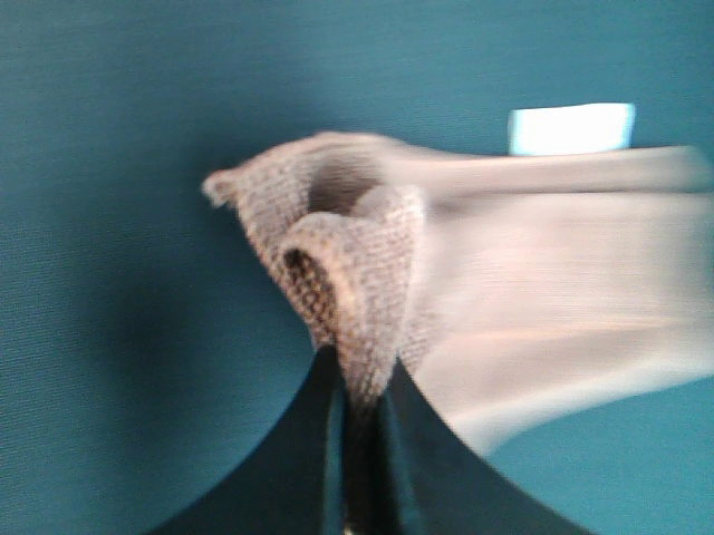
Question: Where along the depth axis is the point at column 462, row 451, counting from the camera?
Answer: About 3 in

Question: Say the depth of the point at column 196, row 116.
Answer: About 10 in

Question: What distance separates the point at column 489, row 35 from the camera?
Answer: About 12 in

Question: I'm wondering how far the point at column 280, row 347 is from the point at column 196, row 116.
Answer: About 4 in

Question: Would you say the point at column 39, row 482 lies more than 13 in from where the camera is? Write 1 for yes and 0 for no.
Answer: 0

Question: Can you estimate how far the point at column 489, row 35 is from the point at column 462, row 451?
Answer: About 11 in

